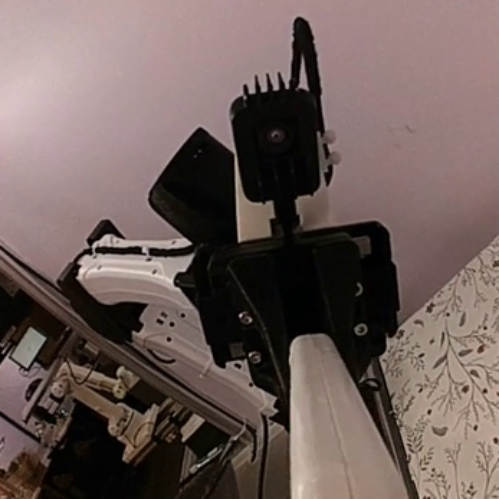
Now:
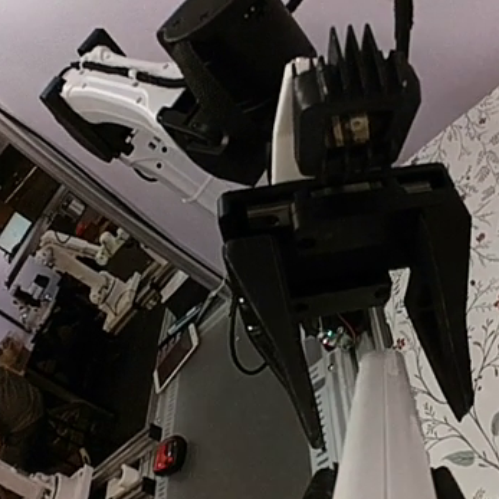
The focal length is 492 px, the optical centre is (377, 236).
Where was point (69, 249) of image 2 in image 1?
[86, 383]
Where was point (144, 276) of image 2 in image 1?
[163, 409]
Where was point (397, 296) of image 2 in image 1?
[420, 452]
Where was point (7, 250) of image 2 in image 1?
[23, 365]
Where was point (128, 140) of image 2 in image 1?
[140, 318]
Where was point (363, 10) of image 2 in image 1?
[369, 158]
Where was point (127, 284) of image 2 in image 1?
[145, 416]
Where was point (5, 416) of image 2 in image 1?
out of view
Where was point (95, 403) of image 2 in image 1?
out of view
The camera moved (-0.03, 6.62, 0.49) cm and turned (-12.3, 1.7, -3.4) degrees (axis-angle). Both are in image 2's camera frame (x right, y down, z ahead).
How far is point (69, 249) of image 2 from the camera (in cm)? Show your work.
Match in image 1: (86, 383)
Lens distortion: too large to triangulate
Depth by eye ~ 121.2 cm
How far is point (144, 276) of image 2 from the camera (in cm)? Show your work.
Match in image 1: (163, 409)
Lens distortion: too large to triangulate
Depth by eye ~ 136.4 cm
